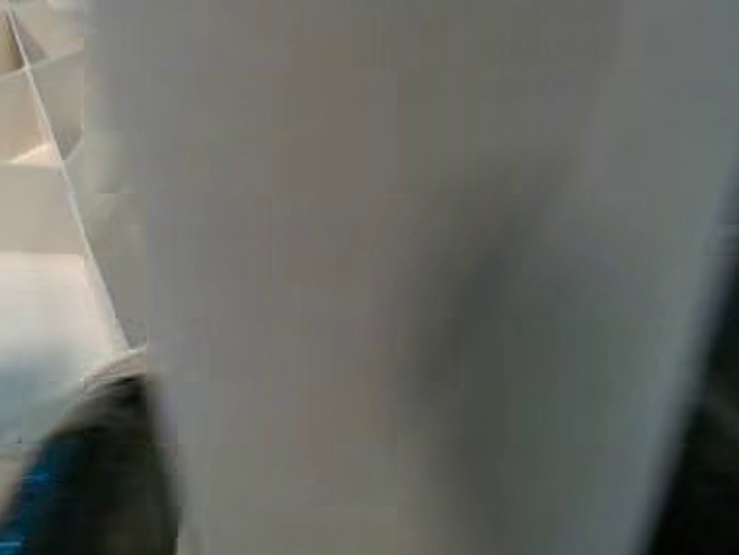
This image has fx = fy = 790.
**Am I right that pixel x=110, y=393 is closer to the camera than pixel x=614, y=16, or not? Answer yes or no.**
no

**Tell me the distance from the viewpoint to pixel x=94, y=475.**
About 0.067m from the camera.

**Find the depth of pixel x=85, y=489.**
Its depth is about 0.066m.

**I'm wondering how far pixel x=73, y=532 is from pixel x=94, y=475.**
0.006m or so.

